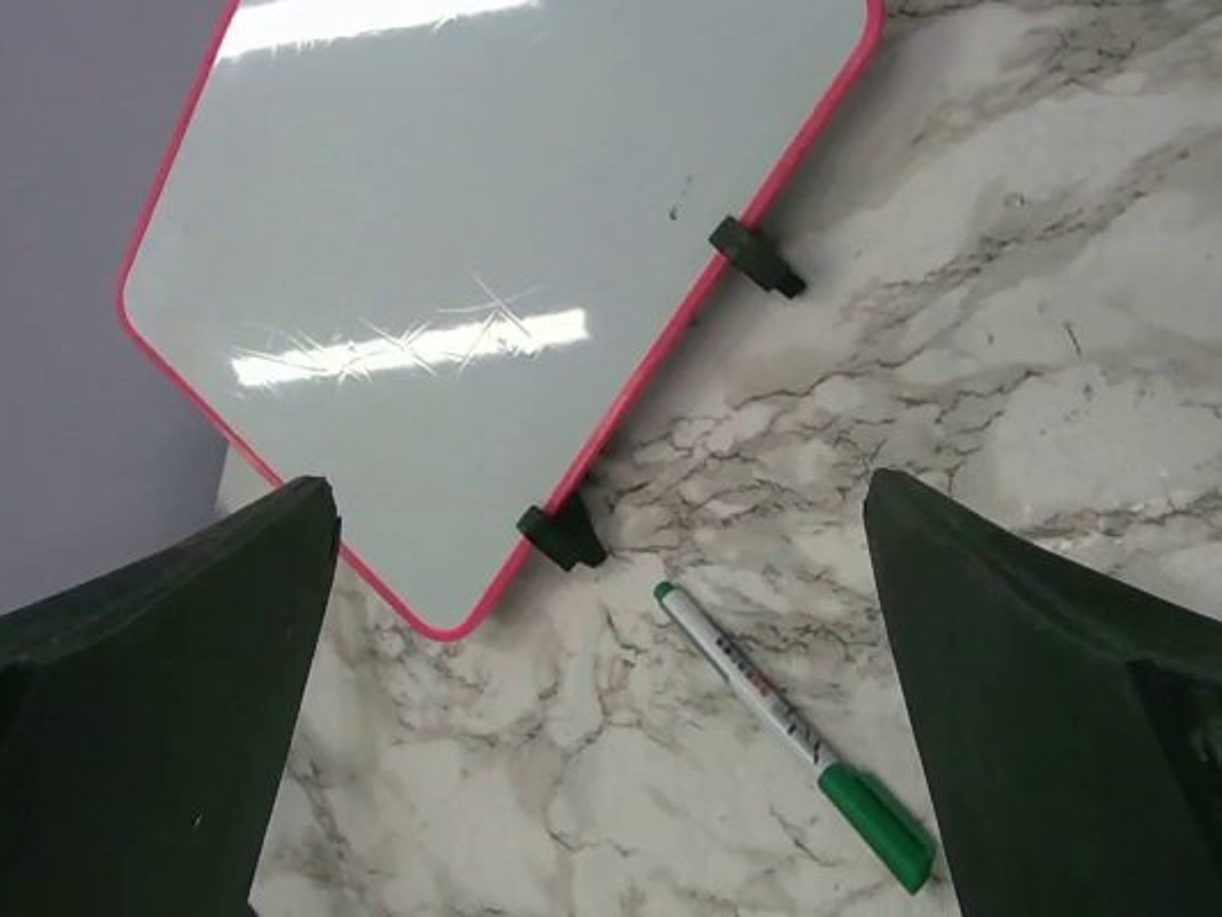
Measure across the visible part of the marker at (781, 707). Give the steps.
True size ≈ 13.4 cm
Edges: (675, 586), (927, 874)
Size in the image = √((927 - 675)² + (874 - 586)²) = 383 px
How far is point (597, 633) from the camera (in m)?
0.396
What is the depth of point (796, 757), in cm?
31.0
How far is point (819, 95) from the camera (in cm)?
32.6
